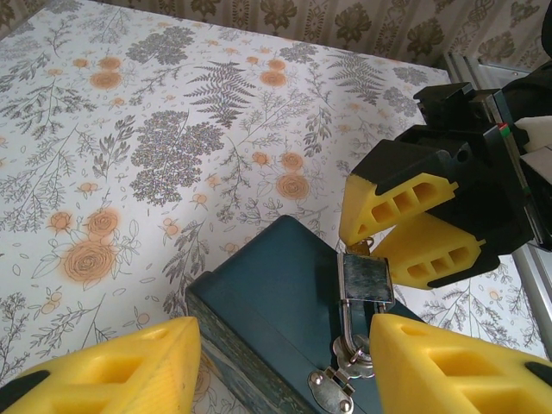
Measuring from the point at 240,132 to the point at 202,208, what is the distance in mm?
129

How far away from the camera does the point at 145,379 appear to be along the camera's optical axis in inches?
2.40

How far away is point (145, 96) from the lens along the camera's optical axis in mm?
452

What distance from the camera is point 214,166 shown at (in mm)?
392

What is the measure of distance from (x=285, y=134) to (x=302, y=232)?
0.27m

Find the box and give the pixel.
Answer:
(260,294)

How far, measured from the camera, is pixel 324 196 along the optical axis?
38.8 centimetres

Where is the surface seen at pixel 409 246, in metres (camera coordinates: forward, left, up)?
(0.197, -0.077, -0.023)

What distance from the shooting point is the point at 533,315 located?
13.04 inches

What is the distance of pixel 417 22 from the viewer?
612 mm

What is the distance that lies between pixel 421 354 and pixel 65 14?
2.323 feet

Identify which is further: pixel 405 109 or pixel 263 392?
pixel 405 109

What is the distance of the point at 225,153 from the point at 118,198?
0.13m

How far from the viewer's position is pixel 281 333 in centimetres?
16.3

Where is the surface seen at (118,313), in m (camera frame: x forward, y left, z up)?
(0.279, 0.134, -0.089)

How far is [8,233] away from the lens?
0.31 metres

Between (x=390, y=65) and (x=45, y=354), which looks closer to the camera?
(x=45, y=354)

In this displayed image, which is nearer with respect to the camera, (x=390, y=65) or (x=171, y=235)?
(x=171, y=235)
